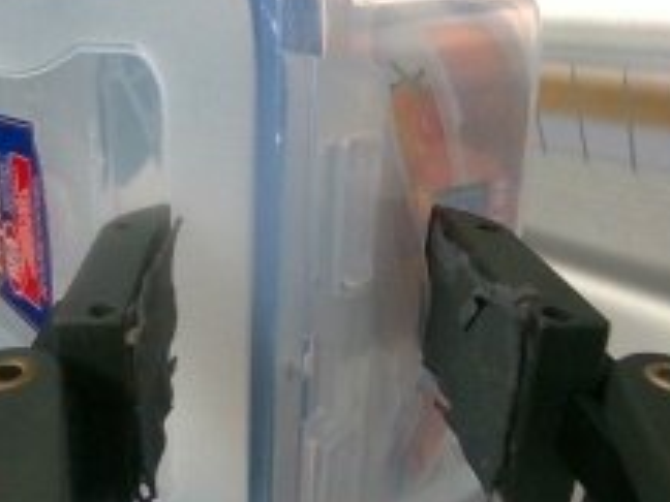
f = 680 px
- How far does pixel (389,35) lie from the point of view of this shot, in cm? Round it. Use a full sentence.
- The distance between the lens and pixel (389,35) is 10cm.
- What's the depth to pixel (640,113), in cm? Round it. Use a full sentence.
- Looking through the camera, pixel (640,113) is about 37cm away.
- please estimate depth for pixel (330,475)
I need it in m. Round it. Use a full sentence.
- Looking through the camera, pixel (330,475) is about 0.11m away.
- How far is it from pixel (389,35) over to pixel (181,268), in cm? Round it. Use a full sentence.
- The estimated distance from pixel (181,268) to pixel (389,35) is 5cm.
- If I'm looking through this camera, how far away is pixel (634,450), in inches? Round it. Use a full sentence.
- The estimated depth of pixel (634,450) from the camera is 3in.
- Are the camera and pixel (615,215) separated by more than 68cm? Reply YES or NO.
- NO
